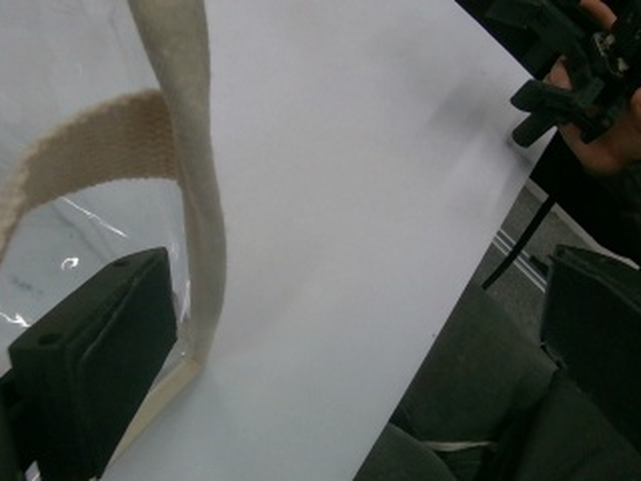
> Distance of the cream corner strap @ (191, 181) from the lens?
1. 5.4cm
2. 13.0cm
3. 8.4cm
3
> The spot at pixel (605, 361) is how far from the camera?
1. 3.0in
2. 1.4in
1
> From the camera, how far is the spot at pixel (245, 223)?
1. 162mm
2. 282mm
2
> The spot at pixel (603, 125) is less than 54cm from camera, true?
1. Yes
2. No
1
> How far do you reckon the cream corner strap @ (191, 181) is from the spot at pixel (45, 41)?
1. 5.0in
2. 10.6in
2
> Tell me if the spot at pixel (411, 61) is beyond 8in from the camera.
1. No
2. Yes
2
